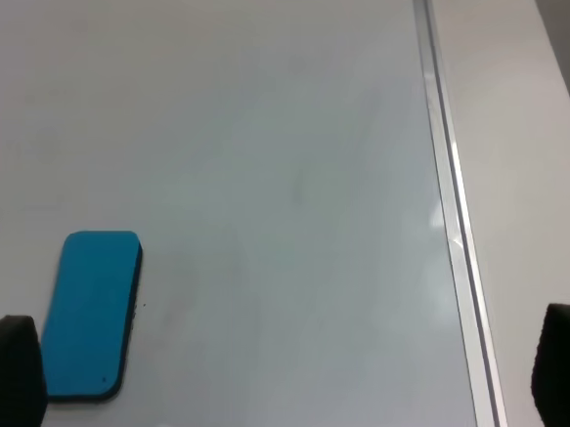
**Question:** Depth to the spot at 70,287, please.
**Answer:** 41 cm.

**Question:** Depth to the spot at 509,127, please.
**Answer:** 52 cm.

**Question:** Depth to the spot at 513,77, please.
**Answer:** 57 cm.

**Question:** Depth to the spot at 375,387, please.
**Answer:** 37 cm.

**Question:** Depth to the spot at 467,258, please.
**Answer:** 44 cm.

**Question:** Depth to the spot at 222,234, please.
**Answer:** 44 cm.

